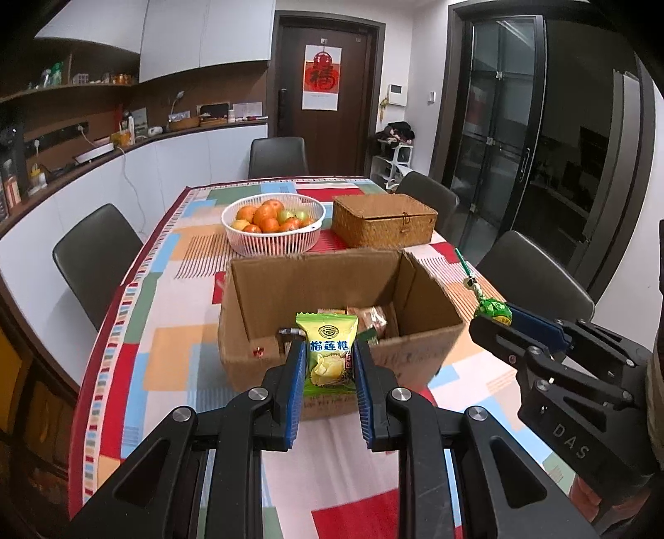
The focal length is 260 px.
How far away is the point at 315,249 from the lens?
601 millimetres

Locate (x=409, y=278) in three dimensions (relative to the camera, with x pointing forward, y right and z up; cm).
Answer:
(32.9, 10.8, 0.5)

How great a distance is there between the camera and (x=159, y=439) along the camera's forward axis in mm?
48

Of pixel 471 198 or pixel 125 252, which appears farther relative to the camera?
pixel 471 198

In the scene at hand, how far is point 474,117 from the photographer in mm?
1285

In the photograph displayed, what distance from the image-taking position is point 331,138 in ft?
7.08

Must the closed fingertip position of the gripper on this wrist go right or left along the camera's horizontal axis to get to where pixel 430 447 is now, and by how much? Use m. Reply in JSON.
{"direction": "right", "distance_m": 0.025}

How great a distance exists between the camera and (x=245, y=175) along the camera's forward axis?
174.0cm

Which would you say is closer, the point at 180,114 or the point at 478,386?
the point at 478,386

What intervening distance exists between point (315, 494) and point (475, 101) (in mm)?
2079

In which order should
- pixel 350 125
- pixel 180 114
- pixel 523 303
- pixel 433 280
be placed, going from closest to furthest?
pixel 433 280, pixel 523 303, pixel 180 114, pixel 350 125

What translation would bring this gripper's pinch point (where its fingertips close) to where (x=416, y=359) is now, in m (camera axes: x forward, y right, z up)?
(0.104, 0.087, -0.042)

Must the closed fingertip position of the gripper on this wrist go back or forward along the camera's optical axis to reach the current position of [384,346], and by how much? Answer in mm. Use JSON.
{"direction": "forward", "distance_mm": 76}

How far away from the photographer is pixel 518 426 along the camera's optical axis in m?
0.26

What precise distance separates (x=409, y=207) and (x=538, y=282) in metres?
0.41

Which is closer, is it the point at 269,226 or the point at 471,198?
the point at 269,226

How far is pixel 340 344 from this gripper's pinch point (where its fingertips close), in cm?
2.2

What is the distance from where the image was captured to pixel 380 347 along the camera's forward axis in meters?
0.21

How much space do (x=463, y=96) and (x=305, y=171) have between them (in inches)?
51.71

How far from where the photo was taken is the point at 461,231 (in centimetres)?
171.8

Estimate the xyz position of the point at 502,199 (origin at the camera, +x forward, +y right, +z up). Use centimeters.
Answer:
(126.4, 108.5, 51.9)

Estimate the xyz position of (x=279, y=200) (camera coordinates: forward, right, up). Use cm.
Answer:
(69.5, -14.3, 23.4)

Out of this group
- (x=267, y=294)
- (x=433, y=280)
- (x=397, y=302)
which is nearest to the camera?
(x=433, y=280)

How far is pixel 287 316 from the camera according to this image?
355 millimetres

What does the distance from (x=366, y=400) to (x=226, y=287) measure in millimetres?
210

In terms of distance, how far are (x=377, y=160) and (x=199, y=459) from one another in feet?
8.04

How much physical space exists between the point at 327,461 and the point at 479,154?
6.125 ft
